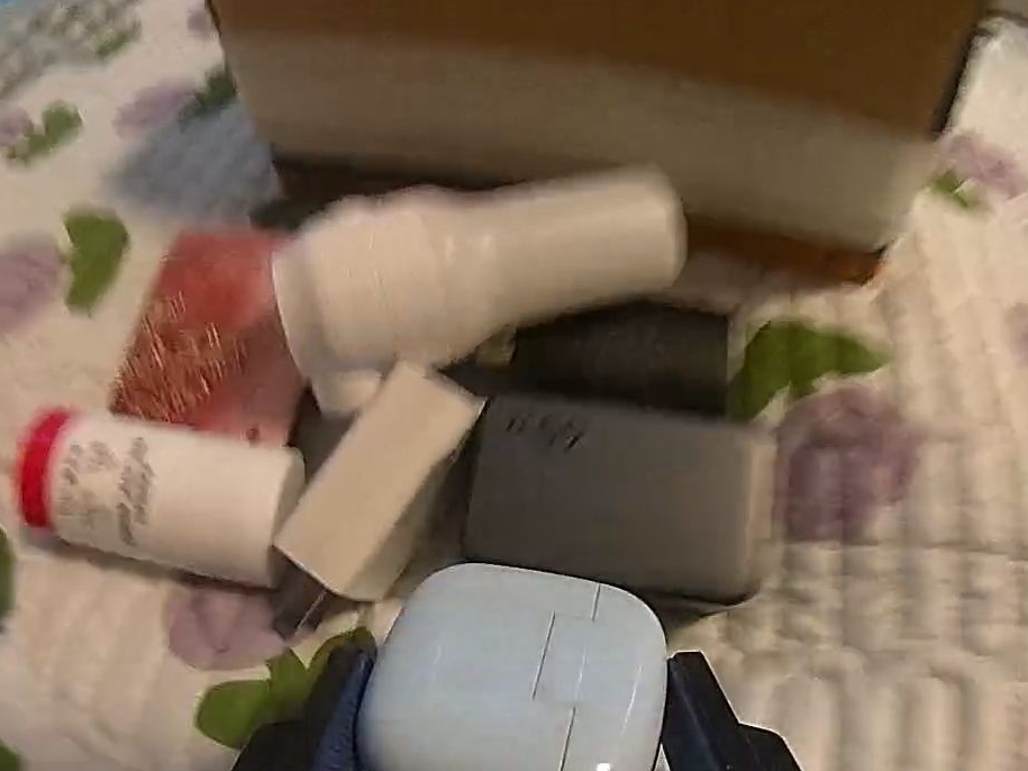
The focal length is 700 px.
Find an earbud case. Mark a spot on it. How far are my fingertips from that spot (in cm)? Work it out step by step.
Where the fingertips would meet: at (521, 674), depth ≈ 12.9 cm
Earbud case: at (512, 701), depth ≈ 9.4 cm
Ahead = object depth - fingertip depth = 9.4 - 12.9 = -3.5 cm
Right of the fingertips ≈ -0.2 cm
Down from the fingertips ≈ -0.6 cm
Total distance = √(ahead² + right² + down²) = √((-3.5)² + (-0.2)² + (-0.6)²) = 3.6 cm
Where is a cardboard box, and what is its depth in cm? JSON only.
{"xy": [585, 10], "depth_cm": 13.8}
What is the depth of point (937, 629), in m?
0.13
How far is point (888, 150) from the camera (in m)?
0.14
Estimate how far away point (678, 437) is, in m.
0.15
